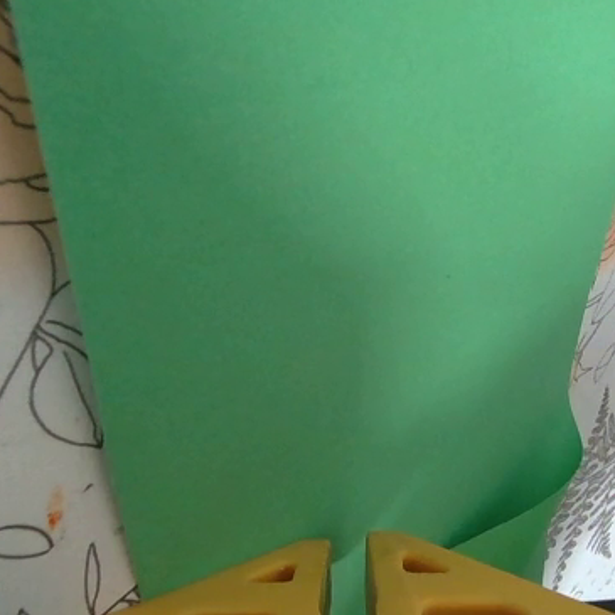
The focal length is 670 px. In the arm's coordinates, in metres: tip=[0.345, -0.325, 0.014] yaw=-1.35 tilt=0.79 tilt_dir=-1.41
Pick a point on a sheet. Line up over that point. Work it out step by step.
Sheet: pixel (342, 221)
Where the gripper would land: (335, 559)
Offset right in the picture ~ 0.001 m
Offset up in the picture ~ 0.051 m
Picture right, in the arm's axes = (cos(yaw), sin(yaw)) = (cos(-1.35), sin(-1.35)) = (0.219, -0.976)
Picture up, in the arm's axes = (-sin(yaw), cos(yaw)) = (0.976, 0.219)
Move = offset right * picture right + offset up * picture up = 0.001 * (0.219, -0.976) + 0.051 * (0.976, 0.219) = (0.050, 0.010) m
Goal = tip + move = (0.345, -0.325) + (0.050, 0.010) = (0.395, -0.315) m
Distance to move = sqrt(0.050**2 + 0.010**2) = 0.051 m
Lined up before moving (within 0.02 m)? 0.051 >= 0.02, so no
